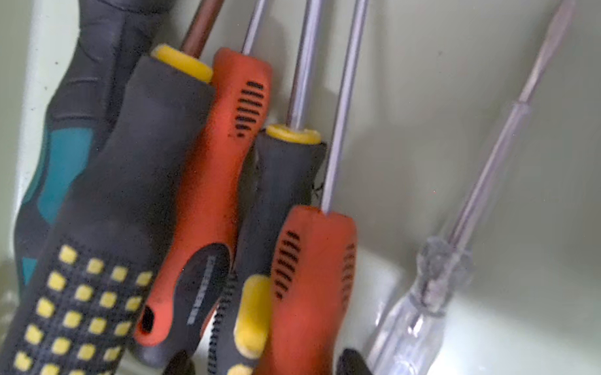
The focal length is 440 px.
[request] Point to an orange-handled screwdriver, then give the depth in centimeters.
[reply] (307,286), 9.3 cm
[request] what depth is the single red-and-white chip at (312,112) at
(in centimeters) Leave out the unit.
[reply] not visible
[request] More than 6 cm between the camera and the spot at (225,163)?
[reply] yes
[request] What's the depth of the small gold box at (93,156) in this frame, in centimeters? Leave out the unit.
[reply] not in view
